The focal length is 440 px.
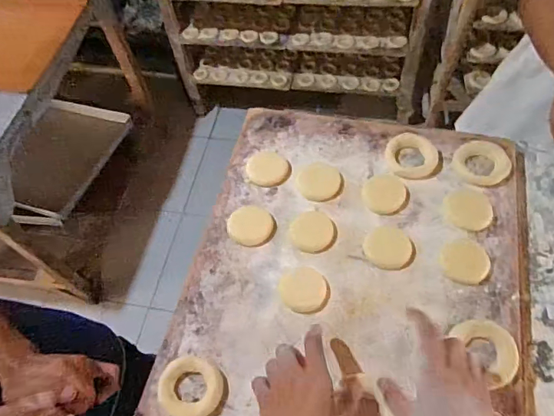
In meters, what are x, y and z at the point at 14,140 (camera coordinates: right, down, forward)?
(-0.678, -0.175, 1.138)

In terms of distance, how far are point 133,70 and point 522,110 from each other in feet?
4.426

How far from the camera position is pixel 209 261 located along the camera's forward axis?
0.622 m

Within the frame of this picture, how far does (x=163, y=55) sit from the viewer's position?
1864 millimetres

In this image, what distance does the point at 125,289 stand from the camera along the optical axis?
171.5cm

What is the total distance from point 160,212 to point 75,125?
18.18 inches

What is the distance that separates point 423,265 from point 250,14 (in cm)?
140.4

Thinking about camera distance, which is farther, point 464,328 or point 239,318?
point 239,318

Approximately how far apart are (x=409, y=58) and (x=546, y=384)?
1.362 meters

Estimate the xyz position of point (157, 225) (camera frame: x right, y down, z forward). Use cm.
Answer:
(-49.0, 7.1, 181.2)

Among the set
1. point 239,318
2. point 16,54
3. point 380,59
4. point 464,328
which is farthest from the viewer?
point 16,54

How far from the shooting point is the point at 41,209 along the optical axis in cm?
150.6

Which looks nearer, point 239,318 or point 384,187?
point 239,318

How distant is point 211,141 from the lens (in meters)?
1.920

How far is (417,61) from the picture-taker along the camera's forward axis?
1.632 metres

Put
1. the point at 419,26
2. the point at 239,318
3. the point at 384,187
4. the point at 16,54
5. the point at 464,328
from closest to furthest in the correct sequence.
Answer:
the point at 464,328
the point at 239,318
the point at 384,187
the point at 419,26
the point at 16,54

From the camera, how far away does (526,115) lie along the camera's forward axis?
85.3 cm

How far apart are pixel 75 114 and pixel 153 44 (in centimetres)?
46.3

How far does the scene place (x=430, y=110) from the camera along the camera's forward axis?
180.3 centimetres

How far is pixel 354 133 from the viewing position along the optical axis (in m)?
0.711

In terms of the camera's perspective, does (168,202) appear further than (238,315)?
Yes

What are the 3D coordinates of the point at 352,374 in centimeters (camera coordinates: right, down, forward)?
(9.0, 19.7, 52.4)

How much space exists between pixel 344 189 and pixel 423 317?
0.831 ft
